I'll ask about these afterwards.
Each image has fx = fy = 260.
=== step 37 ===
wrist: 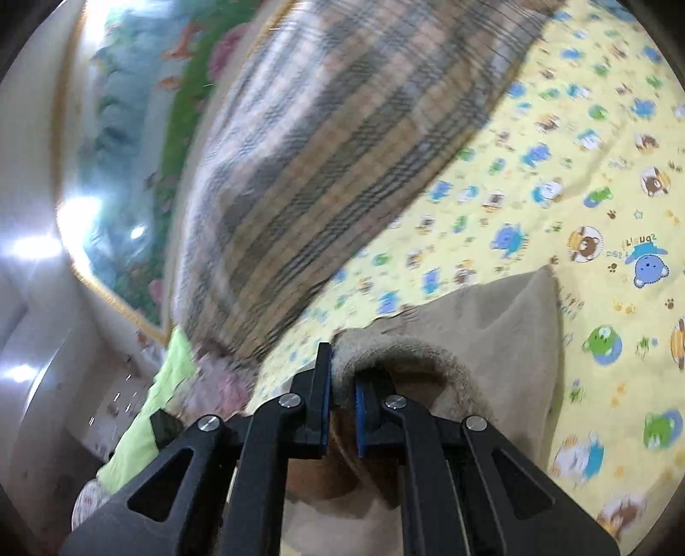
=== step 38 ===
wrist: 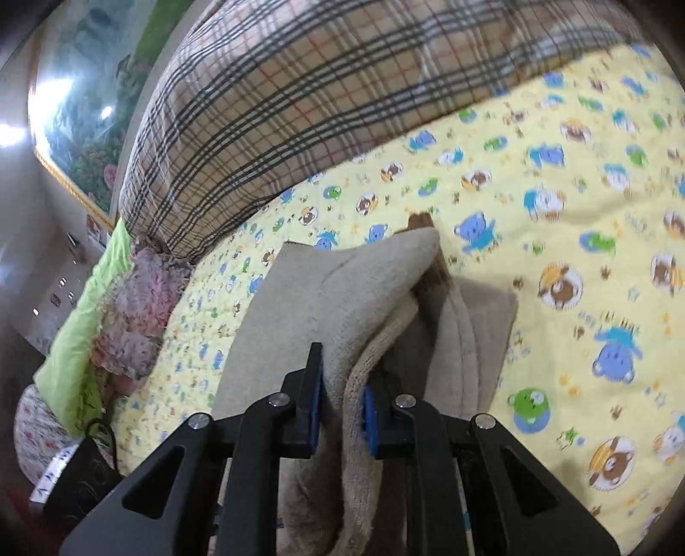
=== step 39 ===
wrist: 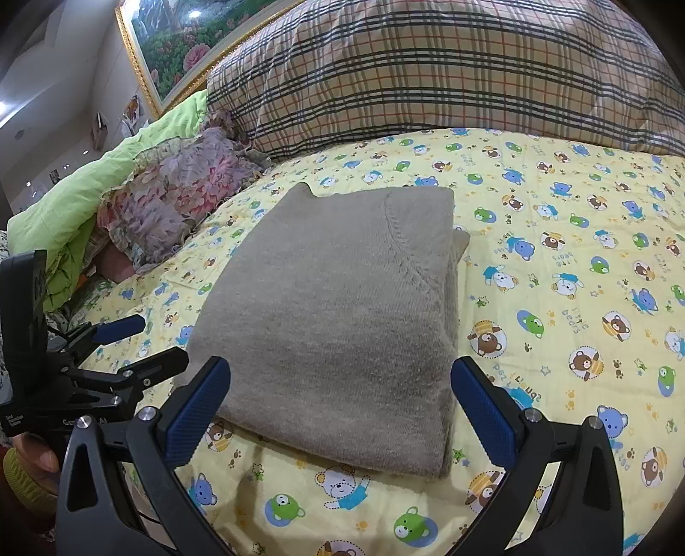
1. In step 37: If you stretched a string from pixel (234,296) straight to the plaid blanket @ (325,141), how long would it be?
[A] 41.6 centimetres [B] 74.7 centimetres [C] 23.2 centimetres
A
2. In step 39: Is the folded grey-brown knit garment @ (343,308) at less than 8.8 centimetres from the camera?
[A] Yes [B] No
B
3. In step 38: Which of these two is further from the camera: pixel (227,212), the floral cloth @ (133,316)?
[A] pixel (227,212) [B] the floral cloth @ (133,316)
B
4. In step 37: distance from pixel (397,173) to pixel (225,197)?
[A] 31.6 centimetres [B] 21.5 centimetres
A
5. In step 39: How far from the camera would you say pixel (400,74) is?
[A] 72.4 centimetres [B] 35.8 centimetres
B
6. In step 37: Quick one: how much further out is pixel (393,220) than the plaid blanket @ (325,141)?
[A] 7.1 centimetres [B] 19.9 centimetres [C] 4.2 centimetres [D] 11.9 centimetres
A
